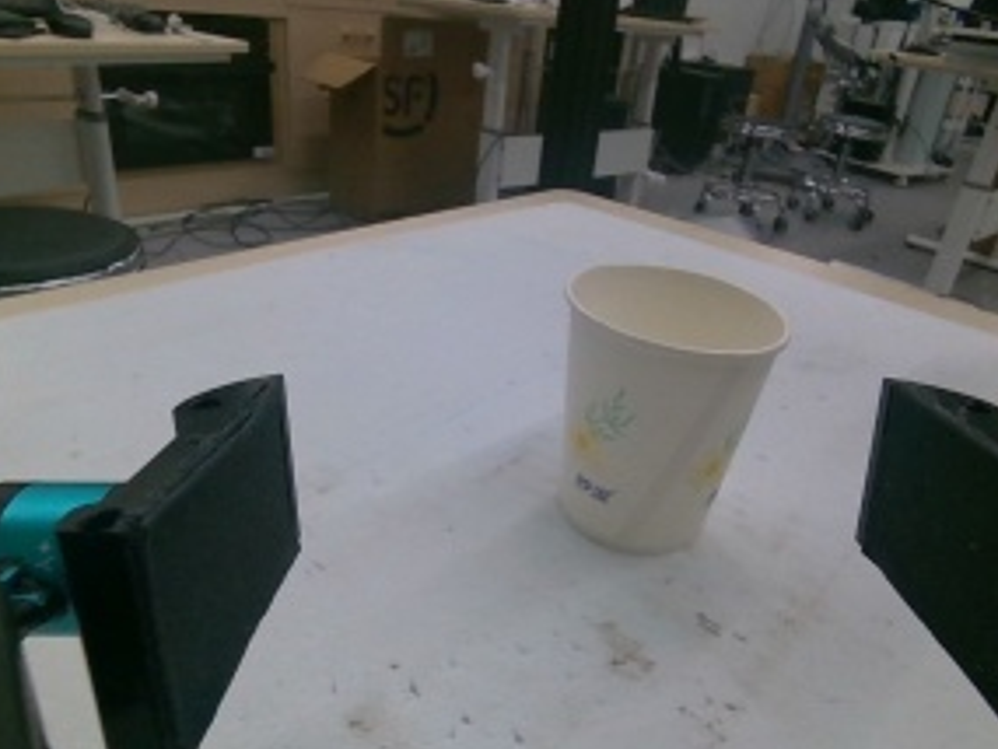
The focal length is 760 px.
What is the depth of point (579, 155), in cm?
143.7
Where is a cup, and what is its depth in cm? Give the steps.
Pixel: (695, 323)
Edges: (665, 552), (679, 269)
Size in the image = √((679 − 665)² + (552 − 269)²) = 283 px
Actual size ≈ 9.8 cm
Distance = focal length × actual size / size in the image = 760 × 9.8 / 283 = 26.3 cm
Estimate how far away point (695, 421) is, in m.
0.23
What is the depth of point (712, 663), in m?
0.22
